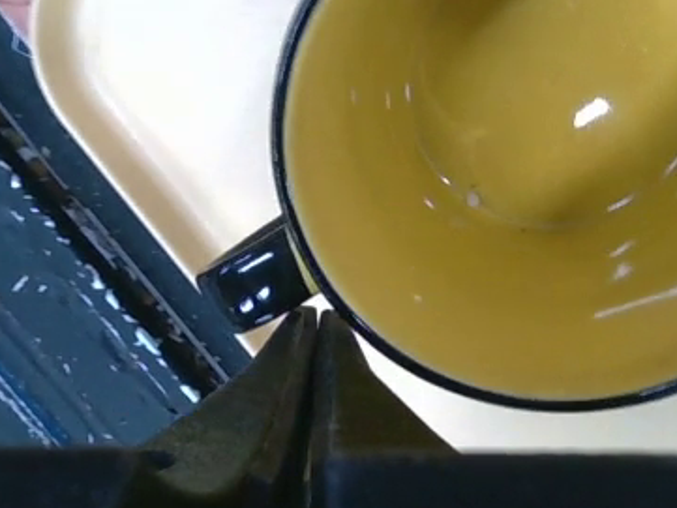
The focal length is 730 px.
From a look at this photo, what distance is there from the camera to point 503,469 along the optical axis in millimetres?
33

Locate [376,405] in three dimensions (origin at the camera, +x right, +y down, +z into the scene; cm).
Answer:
(0.5, 1.9, 9.4)

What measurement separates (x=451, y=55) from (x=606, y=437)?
0.398ft

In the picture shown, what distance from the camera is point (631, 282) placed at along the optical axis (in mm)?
147

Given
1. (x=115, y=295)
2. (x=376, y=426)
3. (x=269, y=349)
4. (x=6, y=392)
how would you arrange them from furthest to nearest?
(x=6, y=392)
(x=115, y=295)
(x=269, y=349)
(x=376, y=426)

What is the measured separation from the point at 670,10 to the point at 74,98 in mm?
163

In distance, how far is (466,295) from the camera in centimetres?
15.0

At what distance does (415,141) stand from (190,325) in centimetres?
11.3

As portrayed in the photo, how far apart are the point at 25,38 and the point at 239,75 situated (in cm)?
7.3

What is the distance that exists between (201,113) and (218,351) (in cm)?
8.4

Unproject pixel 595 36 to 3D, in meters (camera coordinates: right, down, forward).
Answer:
(0.059, -0.050, 0.164)

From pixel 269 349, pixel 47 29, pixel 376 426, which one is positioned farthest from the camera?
pixel 47 29

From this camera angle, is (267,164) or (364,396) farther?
(267,164)

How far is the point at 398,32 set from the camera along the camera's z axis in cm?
15.6

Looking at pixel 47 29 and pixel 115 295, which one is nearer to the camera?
pixel 47 29

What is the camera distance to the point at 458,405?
224mm

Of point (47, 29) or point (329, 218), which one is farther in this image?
point (47, 29)

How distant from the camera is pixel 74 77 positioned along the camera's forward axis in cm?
21.6

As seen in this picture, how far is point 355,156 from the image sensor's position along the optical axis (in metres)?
0.149

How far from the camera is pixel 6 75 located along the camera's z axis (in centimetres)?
24.0

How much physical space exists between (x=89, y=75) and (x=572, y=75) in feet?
0.455

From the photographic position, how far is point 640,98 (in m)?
0.165

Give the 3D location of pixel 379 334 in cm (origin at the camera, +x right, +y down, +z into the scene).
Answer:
(0.7, 1.4, 13.0)
